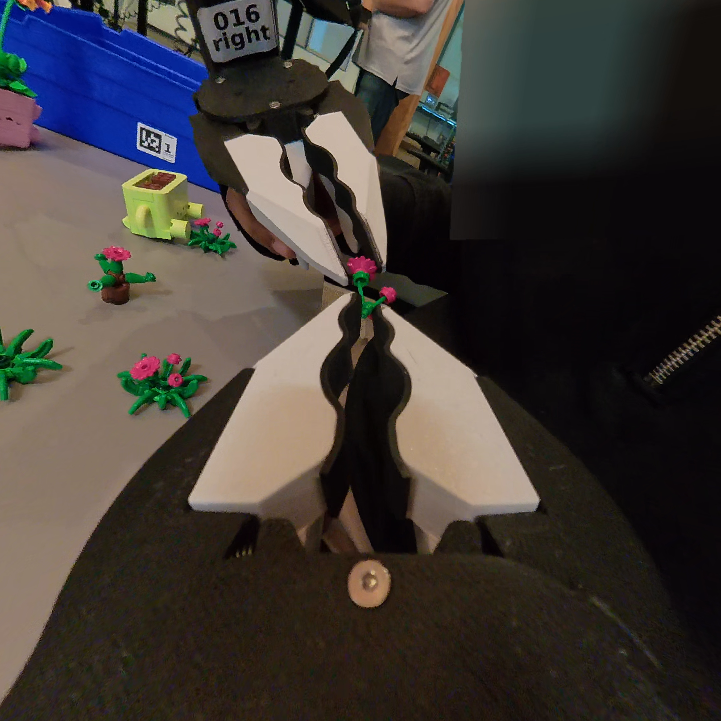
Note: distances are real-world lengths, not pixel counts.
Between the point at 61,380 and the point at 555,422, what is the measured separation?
268mm

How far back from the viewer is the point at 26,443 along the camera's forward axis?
0.571ft

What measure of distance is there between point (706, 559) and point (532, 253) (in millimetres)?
173

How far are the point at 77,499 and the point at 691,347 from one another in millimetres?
275

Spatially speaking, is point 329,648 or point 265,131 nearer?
point 329,648

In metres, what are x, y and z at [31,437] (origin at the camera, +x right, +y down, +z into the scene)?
(-0.152, 0.034, 0.176)

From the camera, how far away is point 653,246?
167 mm

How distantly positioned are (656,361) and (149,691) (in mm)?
203

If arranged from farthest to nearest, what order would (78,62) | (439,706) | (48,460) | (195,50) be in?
(195,50) → (78,62) → (48,460) → (439,706)

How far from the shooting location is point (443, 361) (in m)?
0.099

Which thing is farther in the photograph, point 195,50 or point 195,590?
point 195,50

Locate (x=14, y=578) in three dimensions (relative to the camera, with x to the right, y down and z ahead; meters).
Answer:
(-0.125, 0.078, 0.142)

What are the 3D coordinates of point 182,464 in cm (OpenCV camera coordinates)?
(-3.5, 2.0, 7.4)

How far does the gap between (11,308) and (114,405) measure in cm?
9.3

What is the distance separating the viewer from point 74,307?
0.239m

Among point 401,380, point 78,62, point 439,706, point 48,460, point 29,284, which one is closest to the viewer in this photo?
point 439,706

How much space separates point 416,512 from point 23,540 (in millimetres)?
164

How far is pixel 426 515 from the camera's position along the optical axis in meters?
0.073

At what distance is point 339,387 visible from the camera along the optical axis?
10.2 cm

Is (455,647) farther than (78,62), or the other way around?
(78,62)

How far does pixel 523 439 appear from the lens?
7.7 centimetres

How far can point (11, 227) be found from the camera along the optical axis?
0.268 meters

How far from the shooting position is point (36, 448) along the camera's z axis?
17.4 cm
